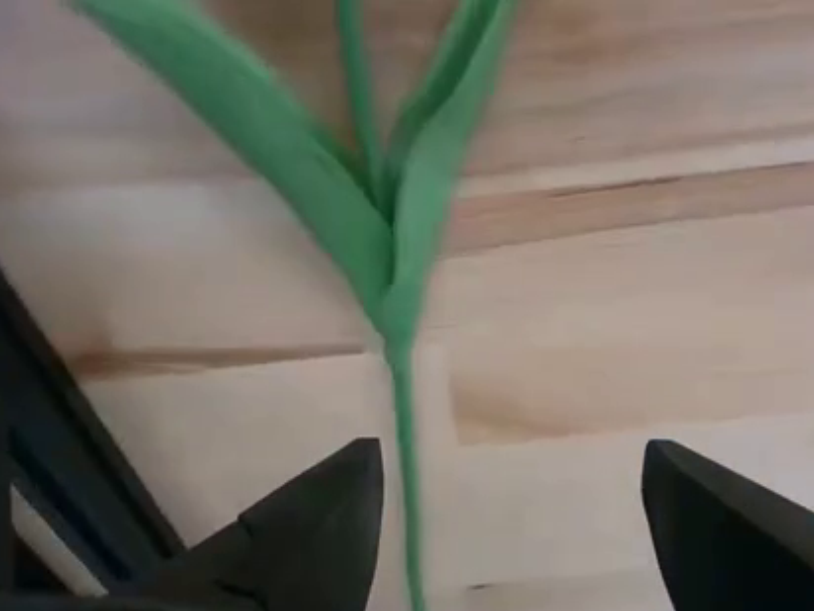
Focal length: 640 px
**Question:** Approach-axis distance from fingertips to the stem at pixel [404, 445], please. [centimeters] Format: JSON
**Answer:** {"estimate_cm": 10.7}

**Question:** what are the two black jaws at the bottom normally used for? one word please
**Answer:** gripping

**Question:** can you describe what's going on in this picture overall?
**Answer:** a green stem with long leaves, possibly artificial, lies on a light wooden surface with darker streaks in the grain. two black gripper fingers reach in from the bottom, one on each side of the lower stem. there's also a dark object along the left edge.

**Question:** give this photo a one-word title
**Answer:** greenery

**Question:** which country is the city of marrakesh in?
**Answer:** it's in morocco

